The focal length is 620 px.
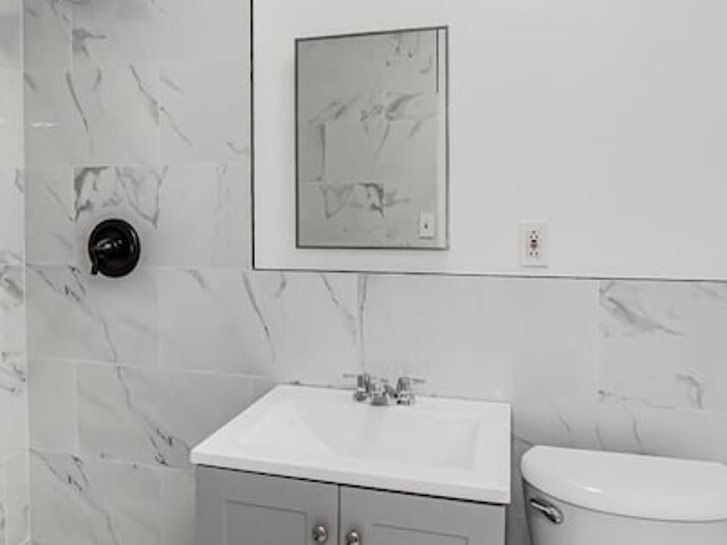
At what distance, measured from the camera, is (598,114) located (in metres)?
1.45

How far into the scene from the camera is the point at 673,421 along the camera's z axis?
1.49 meters

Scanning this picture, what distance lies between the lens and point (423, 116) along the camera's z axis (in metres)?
1.52

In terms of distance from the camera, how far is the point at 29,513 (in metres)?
1.98

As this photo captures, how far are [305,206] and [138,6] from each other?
2.60 feet

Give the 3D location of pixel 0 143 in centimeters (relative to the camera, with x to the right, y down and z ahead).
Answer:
(-108, -39, 178)

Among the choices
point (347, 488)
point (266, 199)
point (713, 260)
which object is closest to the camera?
point (347, 488)

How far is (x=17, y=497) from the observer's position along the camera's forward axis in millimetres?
1927

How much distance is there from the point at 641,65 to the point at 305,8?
85 centimetres

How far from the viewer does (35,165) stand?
1853 millimetres

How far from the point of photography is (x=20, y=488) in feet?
6.36

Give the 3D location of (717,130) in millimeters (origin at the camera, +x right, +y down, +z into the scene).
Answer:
(795, -321, 1391)

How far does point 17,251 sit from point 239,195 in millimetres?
758

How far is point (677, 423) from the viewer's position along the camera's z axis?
1486 mm

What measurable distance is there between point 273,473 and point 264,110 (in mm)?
940

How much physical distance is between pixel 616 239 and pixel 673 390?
372 mm

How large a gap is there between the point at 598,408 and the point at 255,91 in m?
1.20

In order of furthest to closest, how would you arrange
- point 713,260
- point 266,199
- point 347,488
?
point 266,199
point 713,260
point 347,488

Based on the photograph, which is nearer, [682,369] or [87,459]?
[682,369]

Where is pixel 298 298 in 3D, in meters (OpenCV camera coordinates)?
(-0.18, 0.07, 1.67)

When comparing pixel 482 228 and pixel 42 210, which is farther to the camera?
pixel 42 210

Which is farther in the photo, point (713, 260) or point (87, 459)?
point (87, 459)

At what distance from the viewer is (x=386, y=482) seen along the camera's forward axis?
1.18 m
